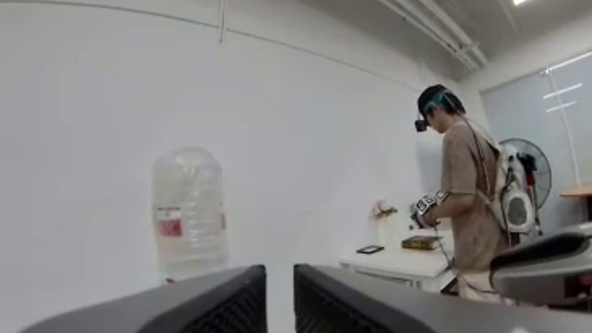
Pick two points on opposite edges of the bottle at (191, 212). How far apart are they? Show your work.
Physical size ≈ 25.0 cm
Edge pixels: (153, 217), (224, 209)
Size in pixels = √((224 − 153)² + (217 − 209)²) = 71 px
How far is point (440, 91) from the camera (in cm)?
111.1
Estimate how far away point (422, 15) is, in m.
1.98
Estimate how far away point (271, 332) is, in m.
1.03
